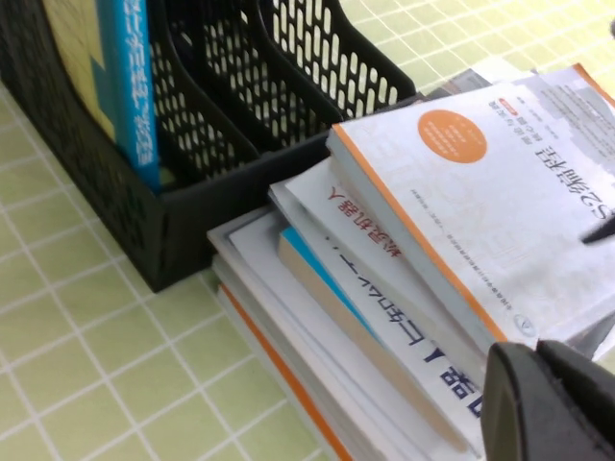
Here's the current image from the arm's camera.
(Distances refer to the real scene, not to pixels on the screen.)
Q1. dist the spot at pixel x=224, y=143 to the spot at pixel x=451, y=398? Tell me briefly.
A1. That's roughly 24.3 centimeters.

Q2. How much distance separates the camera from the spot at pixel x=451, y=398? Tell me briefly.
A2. Around 34.7 centimeters.

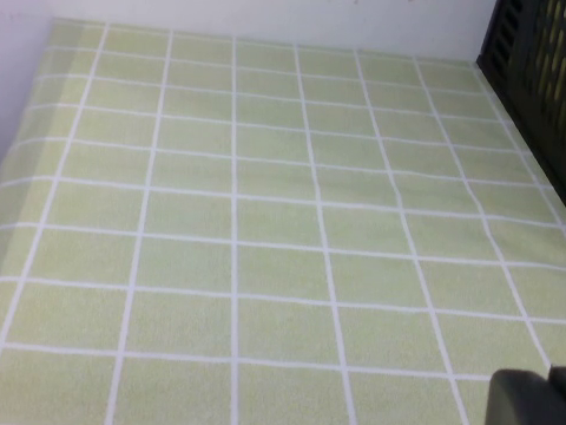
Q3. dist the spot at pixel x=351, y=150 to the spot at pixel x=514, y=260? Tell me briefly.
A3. That's roughly 12.6 centimeters.

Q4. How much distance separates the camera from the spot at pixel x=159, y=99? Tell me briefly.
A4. Around 48.2 centimeters.

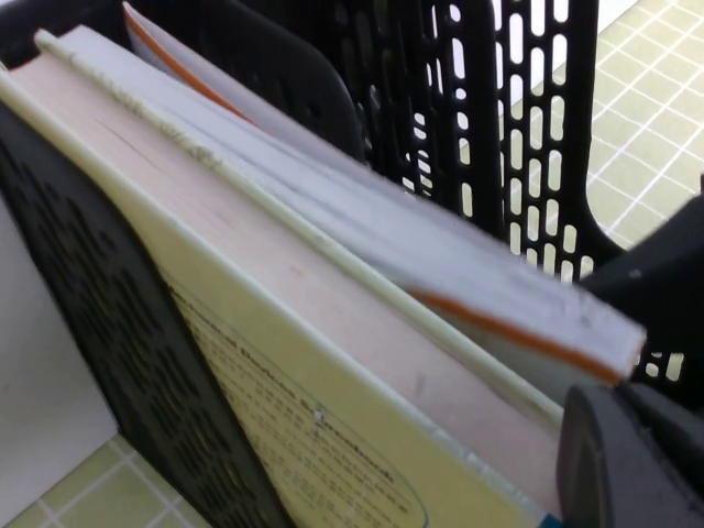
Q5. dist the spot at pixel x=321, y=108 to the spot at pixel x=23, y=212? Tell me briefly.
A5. That's roughly 11.7 centimeters.

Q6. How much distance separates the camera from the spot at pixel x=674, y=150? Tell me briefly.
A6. Around 64.9 centimeters.

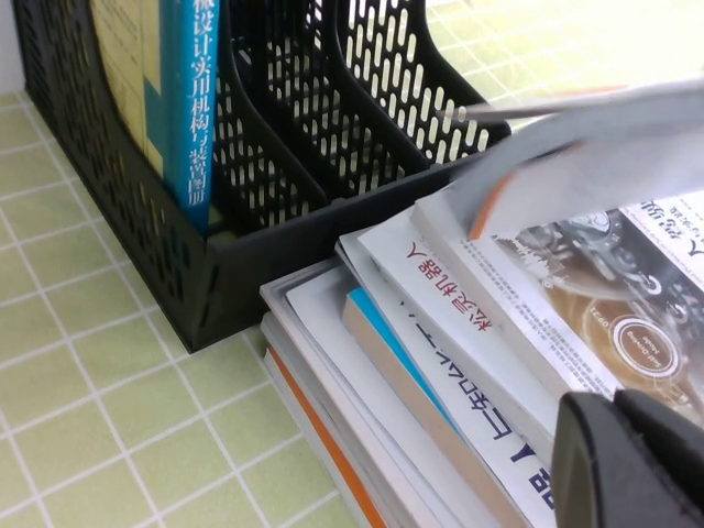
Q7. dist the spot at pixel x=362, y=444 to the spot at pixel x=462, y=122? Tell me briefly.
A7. That's roughly 26.4 centimeters.

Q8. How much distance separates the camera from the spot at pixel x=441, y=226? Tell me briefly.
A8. Around 37.4 centimeters.

